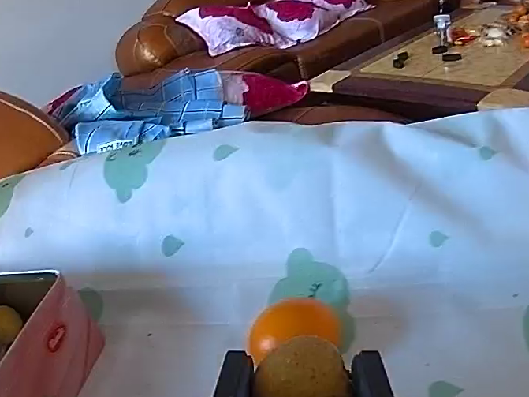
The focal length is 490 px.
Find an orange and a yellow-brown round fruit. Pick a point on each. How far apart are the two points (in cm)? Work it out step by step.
Orange: pixel (290, 318), depth ≈ 19.7 cm
Yellow-brown round fruit: pixel (303, 393), depth ≈ 10.5 cm
Difference across the image ≈ 0.5 cm
Depth difference = 19.7 − 10.5 = 9.2 cm
Distance = √(difference across the image² + depth difference²) = √(0.5² + 9.2²) = 9.2 cm
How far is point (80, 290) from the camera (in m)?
0.276
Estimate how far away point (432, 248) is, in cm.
21.7
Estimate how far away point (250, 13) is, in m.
2.318
